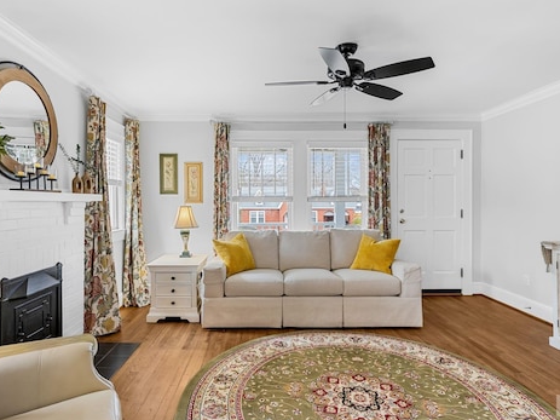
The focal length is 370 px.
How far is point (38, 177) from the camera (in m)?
2.71
